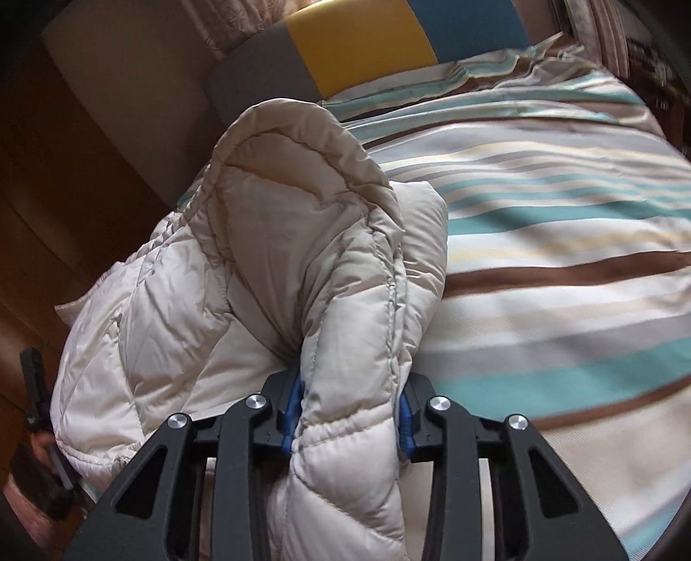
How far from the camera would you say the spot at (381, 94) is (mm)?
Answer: 617 millimetres.
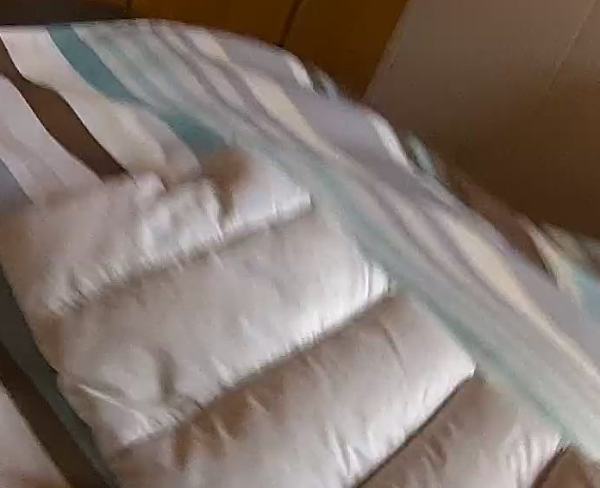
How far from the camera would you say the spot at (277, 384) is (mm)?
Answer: 127 millimetres.
